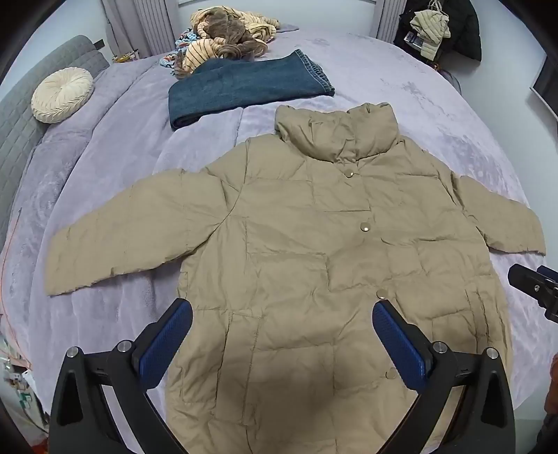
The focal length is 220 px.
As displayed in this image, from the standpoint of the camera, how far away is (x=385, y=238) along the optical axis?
0.289 metres

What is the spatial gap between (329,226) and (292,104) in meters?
0.341

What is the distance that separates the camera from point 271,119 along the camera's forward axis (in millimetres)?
423

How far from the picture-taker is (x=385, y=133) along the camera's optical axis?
1.068ft

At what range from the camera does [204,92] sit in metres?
0.445

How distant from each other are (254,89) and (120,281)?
0.513m

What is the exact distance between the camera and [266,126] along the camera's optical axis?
415 millimetres

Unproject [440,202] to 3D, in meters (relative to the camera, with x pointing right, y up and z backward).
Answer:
(0.285, 0.066, -0.304)

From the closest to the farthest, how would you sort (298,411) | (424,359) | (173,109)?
(424,359)
(298,411)
(173,109)

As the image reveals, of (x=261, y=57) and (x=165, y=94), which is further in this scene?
(x=261, y=57)

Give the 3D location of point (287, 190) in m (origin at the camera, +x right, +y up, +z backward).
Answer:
(0.011, 0.075, -0.329)

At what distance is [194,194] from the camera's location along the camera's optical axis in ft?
1.002

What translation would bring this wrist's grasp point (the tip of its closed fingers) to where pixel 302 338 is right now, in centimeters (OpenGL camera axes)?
(2.6, -7.9, -9.8)

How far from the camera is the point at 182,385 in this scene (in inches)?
7.90

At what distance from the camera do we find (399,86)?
1.770ft

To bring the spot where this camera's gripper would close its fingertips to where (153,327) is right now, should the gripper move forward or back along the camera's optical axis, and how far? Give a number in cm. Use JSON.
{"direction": "back", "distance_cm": 5.0}

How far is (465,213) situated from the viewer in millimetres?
293

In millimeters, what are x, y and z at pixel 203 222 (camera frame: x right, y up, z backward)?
(-107, 23, -289)

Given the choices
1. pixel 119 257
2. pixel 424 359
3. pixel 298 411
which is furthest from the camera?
pixel 119 257

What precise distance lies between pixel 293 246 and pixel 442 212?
0.883 feet

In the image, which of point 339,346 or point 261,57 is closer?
point 339,346

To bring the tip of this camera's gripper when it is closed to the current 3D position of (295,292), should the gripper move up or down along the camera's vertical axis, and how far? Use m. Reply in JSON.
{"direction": "down", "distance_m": 0.029}

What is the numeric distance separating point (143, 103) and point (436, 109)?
0.948m

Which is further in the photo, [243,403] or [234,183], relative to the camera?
[234,183]

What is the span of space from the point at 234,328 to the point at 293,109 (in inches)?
15.35

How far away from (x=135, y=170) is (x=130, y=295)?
10.21 inches

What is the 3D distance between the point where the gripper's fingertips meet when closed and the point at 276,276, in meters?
0.135
